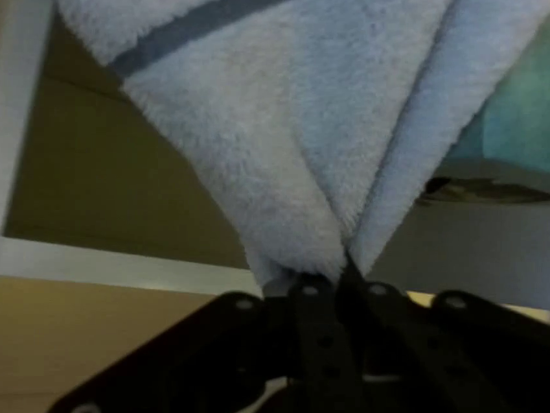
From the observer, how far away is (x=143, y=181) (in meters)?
0.557

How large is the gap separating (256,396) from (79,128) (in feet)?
1.540

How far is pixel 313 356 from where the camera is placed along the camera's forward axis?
9.5 cm

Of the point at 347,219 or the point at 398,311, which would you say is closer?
the point at 398,311

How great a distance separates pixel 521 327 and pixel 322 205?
0.060m

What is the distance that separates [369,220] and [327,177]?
0.77 inches

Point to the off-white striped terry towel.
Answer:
(269, 108)

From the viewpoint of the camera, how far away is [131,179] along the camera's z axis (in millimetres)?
549

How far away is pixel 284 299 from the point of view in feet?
0.434

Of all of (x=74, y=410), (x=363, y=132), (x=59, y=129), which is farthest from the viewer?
(x=59, y=129)

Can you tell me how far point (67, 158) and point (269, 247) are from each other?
429mm

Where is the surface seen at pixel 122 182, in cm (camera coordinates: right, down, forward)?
(-17.9, -2.8, 54.3)

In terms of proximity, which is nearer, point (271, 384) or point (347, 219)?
point (271, 384)

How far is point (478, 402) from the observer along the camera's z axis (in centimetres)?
8.1

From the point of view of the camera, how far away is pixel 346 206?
5.89 inches

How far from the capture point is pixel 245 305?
0.120 meters

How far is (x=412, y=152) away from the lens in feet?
0.488

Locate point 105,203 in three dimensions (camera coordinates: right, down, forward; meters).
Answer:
(-0.194, -0.003, 0.530)
